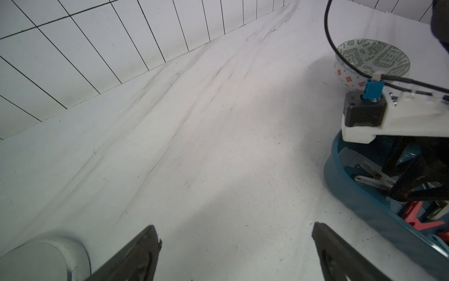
> How far must the fingertips go to be at the red clothespin located at x=409, y=216 (cm)?
23.6
